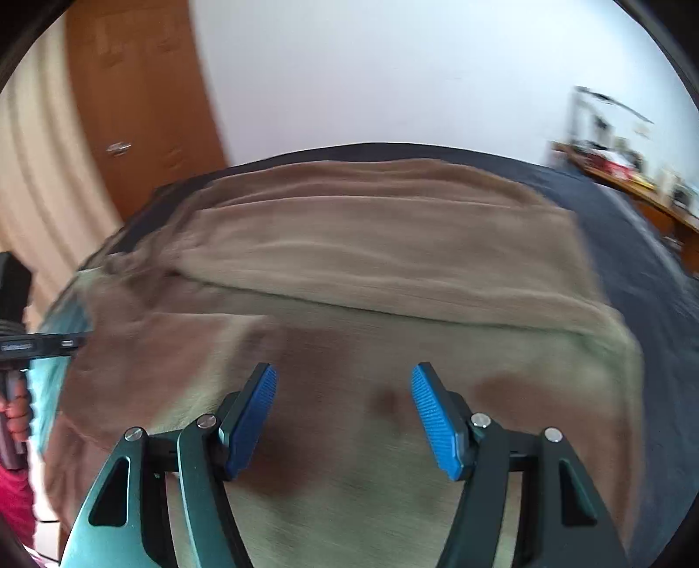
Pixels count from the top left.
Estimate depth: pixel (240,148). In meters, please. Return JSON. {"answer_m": 1.63}
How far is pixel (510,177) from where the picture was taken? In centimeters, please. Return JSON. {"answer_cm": 31}
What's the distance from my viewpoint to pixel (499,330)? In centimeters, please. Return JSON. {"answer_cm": 14}
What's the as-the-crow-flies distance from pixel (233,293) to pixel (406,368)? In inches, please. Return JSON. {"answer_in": 6}
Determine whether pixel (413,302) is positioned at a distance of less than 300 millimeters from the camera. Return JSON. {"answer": true}
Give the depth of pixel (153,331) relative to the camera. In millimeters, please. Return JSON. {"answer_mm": 187}
